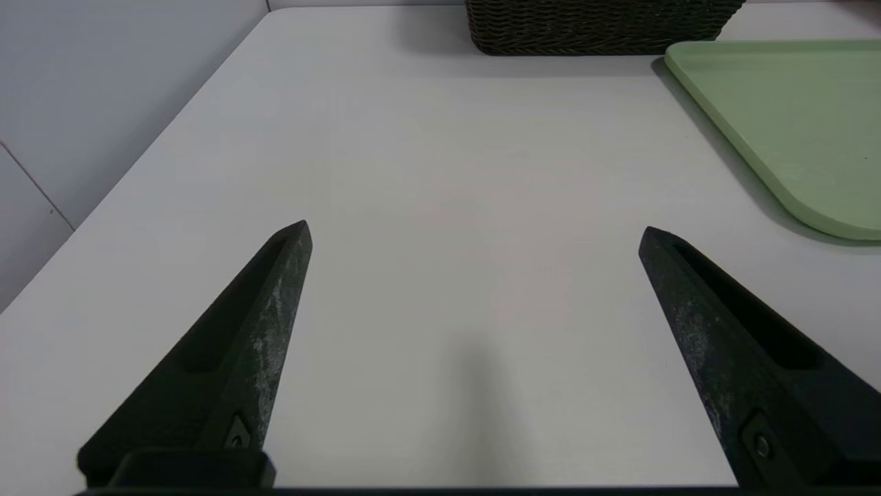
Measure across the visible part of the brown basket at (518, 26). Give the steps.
True size ≈ 23.7 cm
Opposite edges: (470, 27), (721, 27)
Apparent size = 721 - 470 = 251 px
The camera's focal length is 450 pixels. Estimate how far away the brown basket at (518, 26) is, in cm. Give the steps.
Depth = focal length · true size / apparent size = 450 · 23.7 / 251 = 42.5 cm
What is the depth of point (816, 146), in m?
0.313
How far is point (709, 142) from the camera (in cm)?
32.4
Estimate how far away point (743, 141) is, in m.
0.301
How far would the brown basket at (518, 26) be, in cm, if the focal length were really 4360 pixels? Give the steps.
Depth = focal length · true size / apparent size = 4360 · 23.7 / 251 = 411.7 cm
